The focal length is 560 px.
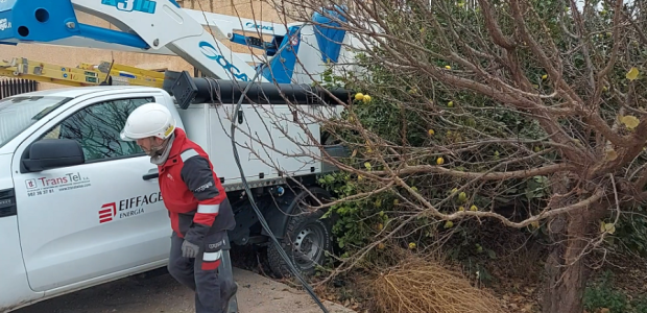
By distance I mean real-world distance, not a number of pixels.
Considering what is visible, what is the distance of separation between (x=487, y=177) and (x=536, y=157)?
675mm

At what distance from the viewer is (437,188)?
5195 millimetres

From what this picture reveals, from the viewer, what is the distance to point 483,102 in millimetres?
4930

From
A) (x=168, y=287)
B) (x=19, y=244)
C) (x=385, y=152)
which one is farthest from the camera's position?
(x=168, y=287)

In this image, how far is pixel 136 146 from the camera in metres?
4.51

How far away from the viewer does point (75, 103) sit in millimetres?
4184

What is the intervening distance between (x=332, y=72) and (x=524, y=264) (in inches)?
114

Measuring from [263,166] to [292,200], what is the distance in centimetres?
61

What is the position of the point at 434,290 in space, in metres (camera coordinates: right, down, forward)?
(0.89, 1.07, 4.43)

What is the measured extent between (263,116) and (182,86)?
33.9 inches

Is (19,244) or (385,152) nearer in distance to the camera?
(19,244)

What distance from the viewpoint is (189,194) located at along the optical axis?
3861 mm

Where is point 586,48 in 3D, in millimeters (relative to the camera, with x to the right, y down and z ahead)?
(1536, -629, 3242)

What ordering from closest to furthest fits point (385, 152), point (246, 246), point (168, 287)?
point (385, 152), point (168, 287), point (246, 246)

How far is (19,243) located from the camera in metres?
3.65

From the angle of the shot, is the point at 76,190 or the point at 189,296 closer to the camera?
the point at 76,190

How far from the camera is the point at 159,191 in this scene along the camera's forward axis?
4469 millimetres

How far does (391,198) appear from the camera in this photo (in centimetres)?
548

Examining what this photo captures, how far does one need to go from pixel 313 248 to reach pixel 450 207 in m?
1.60

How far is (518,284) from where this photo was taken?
19.0ft

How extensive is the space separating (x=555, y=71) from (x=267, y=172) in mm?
3068

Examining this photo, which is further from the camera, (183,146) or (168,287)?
(168,287)

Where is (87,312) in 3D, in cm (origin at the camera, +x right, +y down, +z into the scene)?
(-199, 131, 468)
